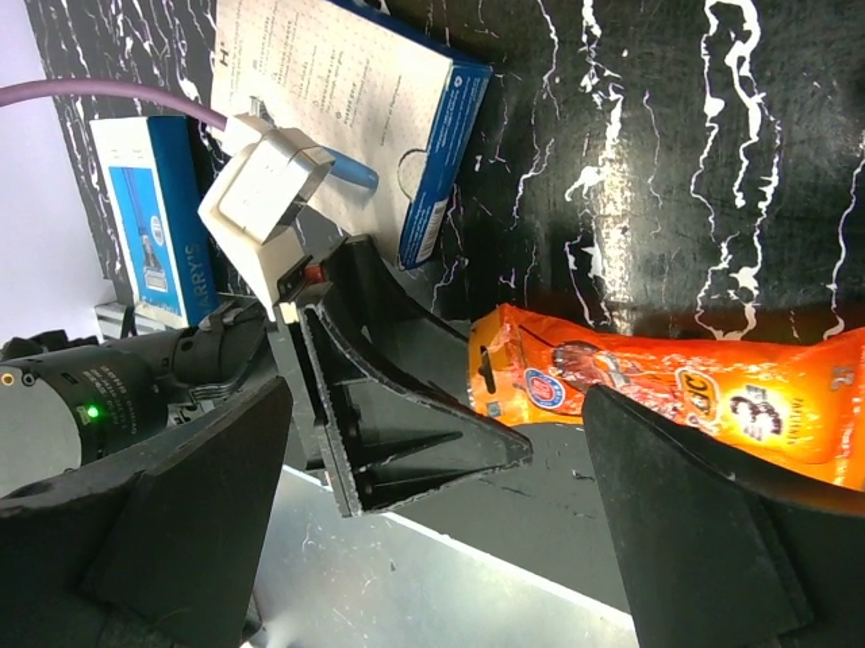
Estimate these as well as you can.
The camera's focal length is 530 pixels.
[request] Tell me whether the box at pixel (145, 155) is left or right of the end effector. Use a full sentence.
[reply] Relative to my fingers, the box at pixel (145, 155) is on my left.
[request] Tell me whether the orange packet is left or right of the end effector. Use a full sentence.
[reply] Relative to my fingers, the orange packet is on my right.
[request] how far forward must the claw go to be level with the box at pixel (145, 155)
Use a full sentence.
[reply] In the pointing direction, the distance still to close between the jaws and the box at pixel (145, 155) is 31.1 centimetres.
